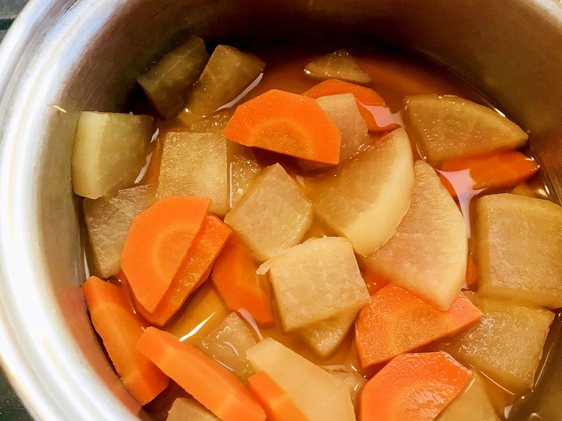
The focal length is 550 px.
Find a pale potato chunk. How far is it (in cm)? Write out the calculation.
Position in the image: (426, 244)
Edge pixels: (423, 296), (431, 167)
Span in the image = sqrt((431 - 423)**2 + (296 - 167)**2) = 129 px
Actual span ~ 4.3 cm
Depth = focal length * actual span / span in the image = 550 * 4.3 / 129 = 18.3 cm
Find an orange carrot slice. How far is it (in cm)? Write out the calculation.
Position in the image: (122, 338)
Edge pixels: (92, 276), (151, 399)
Span in the image = sqrt((151 - 92)**2 + (399 - 276)**2) = 136 px
Actual span ~ 4.2 cm
Depth = focal length * actual span / span in the image = 550 * 4.2 / 136 = 17.0 cm
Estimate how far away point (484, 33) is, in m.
0.192
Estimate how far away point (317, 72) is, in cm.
21.3
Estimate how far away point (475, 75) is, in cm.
21.2
